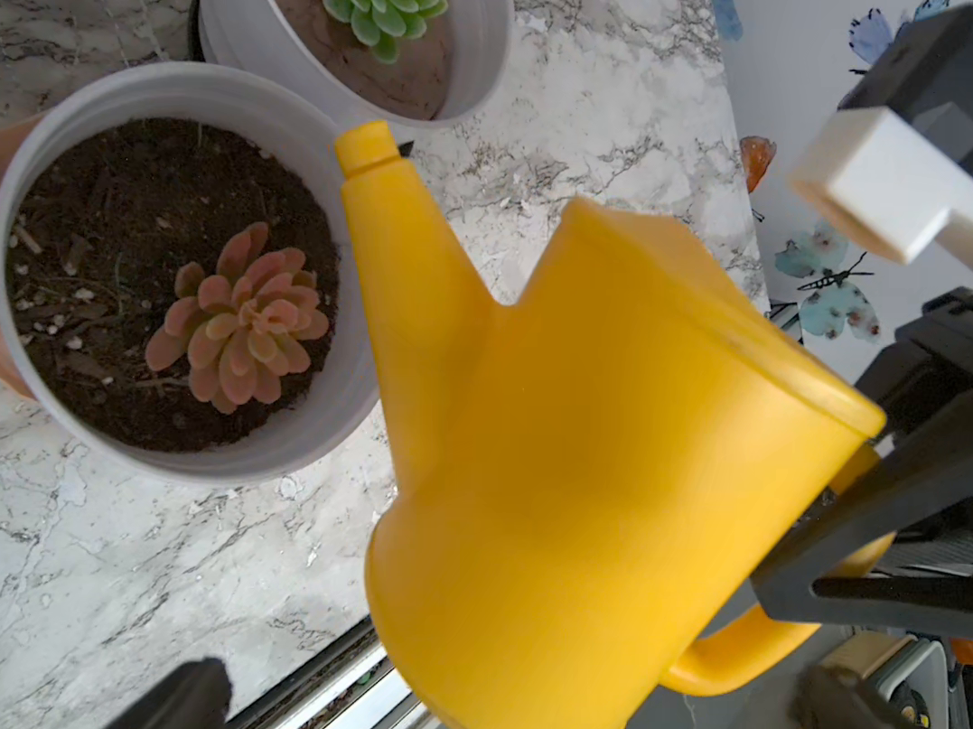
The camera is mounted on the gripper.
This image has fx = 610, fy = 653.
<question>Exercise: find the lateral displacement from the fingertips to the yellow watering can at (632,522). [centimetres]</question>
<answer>right 2.7</answer>
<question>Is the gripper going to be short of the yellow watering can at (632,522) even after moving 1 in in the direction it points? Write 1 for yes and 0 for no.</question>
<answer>1</answer>
